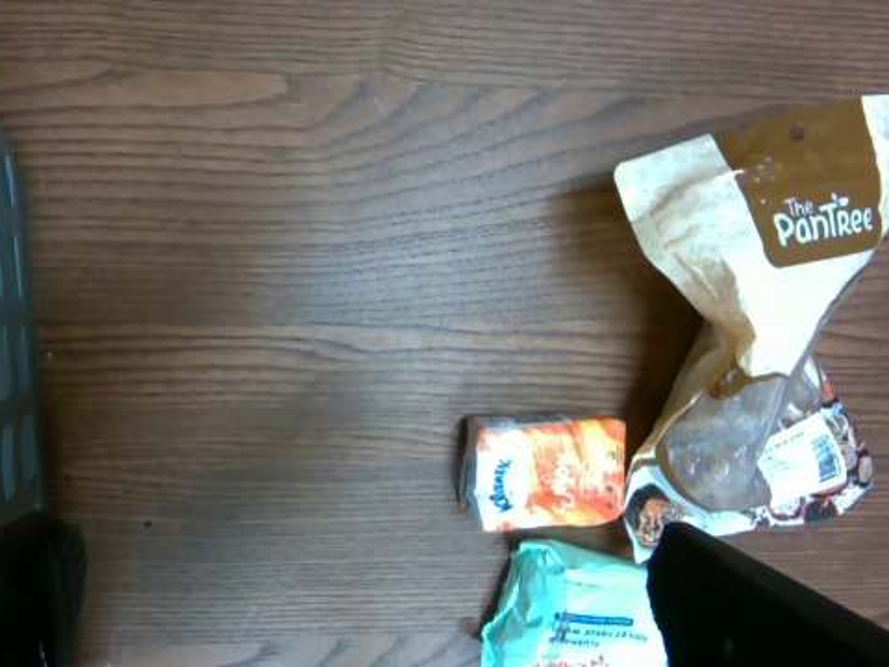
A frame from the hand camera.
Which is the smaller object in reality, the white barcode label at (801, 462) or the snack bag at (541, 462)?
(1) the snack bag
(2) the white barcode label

2

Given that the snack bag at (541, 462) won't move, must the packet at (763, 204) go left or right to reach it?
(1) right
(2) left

2

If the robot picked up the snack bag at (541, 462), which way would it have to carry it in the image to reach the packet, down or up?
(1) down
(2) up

2

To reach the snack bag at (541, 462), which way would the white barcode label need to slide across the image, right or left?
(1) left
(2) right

1

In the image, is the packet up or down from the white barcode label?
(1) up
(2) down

1

